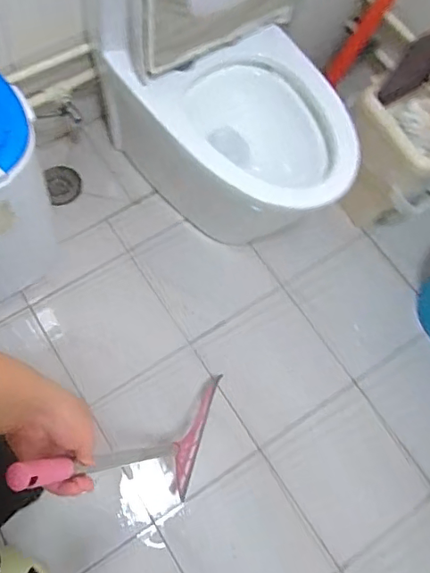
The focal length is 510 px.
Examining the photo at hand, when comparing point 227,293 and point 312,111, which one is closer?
point 312,111

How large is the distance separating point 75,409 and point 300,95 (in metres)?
1.034

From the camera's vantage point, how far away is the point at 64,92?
1.244 metres

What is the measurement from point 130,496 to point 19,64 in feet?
3.585

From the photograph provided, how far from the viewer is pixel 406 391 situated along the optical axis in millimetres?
1509

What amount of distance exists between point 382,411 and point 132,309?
740 mm

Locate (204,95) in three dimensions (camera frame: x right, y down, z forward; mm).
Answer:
(-34, -476, 1266)

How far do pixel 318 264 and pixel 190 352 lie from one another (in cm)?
45.1

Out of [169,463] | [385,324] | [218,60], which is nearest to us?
[218,60]

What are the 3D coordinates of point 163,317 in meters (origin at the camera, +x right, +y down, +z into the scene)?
(-0.148, 0.082, 1.376)

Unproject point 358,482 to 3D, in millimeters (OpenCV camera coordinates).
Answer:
(340, 483, 1340)

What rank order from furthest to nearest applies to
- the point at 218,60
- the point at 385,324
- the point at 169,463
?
the point at 385,324 > the point at 169,463 > the point at 218,60

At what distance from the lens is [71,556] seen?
1192 millimetres

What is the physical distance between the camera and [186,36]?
1.062 metres

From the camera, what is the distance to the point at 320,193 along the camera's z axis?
1.084 meters

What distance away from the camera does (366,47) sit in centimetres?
142.4

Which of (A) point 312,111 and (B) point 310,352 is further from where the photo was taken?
(B) point 310,352

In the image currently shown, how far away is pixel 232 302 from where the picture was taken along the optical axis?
1.423 m

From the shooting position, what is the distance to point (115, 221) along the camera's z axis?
1.443 metres

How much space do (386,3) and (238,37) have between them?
1.448 ft

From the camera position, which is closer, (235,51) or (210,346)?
(235,51)

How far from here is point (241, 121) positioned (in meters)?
1.304

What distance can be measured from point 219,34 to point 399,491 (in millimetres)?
1158
